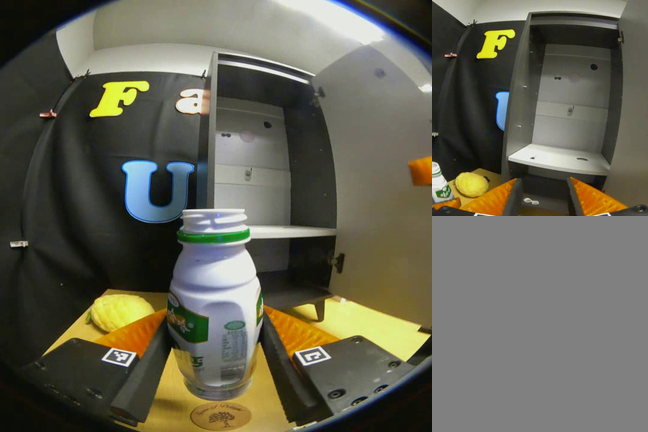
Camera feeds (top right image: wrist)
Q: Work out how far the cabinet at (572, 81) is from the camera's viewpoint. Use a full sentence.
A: The image puts the cabinet at (572, 81) at a depth of 693 mm.
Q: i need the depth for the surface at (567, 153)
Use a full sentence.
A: The surface at (567, 153) appears at a camera distance of 591 mm.
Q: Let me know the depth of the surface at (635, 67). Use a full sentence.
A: Seen from the camera, the surface at (635, 67) lies at a depth of 300 mm.
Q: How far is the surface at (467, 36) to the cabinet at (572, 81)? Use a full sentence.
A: The real-world distance between the surface at (467, 36) and the cabinet at (572, 81) is approximately 1007 mm.
